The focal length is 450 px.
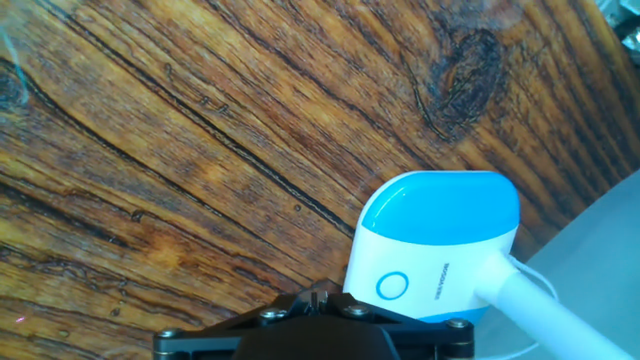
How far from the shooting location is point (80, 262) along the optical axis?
0.282 metres

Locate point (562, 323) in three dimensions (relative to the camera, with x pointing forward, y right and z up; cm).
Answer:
(31.9, 16.8, -10.4)

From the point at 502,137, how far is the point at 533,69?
2.32 inches

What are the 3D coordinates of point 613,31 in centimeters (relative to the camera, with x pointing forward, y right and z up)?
(37.7, 24.2, 12.0)

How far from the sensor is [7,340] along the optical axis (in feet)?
0.929

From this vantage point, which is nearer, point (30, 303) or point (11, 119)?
point (11, 119)

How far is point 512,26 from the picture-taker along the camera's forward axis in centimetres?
34.2

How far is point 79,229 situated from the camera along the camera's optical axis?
0.898ft

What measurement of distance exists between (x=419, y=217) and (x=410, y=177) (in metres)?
0.031

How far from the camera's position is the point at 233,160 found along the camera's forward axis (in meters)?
0.295

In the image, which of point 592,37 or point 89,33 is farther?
point 592,37

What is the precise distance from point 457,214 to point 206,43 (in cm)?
22.5

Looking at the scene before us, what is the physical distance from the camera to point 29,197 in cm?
25.5

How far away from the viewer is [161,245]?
299 mm

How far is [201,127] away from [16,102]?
9.5cm

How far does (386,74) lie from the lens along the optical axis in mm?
315

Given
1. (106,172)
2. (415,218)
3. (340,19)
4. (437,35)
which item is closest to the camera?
(106,172)

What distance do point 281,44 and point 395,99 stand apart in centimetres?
9.5

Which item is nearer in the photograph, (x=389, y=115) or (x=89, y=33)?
(x=89, y=33)

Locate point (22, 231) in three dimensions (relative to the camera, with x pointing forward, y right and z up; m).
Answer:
(0.261, -0.173, -0.032)

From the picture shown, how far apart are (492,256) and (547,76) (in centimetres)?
15.6

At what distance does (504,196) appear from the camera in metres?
0.377

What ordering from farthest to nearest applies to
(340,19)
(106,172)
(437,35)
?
1. (437,35)
2. (340,19)
3. (106,172)
